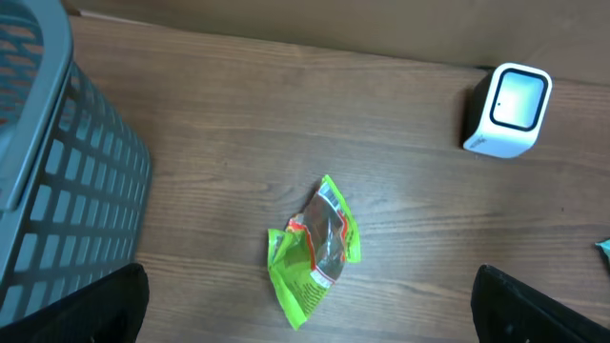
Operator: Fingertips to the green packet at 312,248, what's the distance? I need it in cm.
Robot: Around 31.6 centimetres.
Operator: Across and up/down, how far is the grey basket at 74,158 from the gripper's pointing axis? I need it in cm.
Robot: Left by 20.7 centimetres, down by 3.7 centimetres.
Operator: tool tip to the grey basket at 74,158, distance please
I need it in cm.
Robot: Around 27.7 centimetres.
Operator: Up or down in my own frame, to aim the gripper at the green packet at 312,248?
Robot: Down.
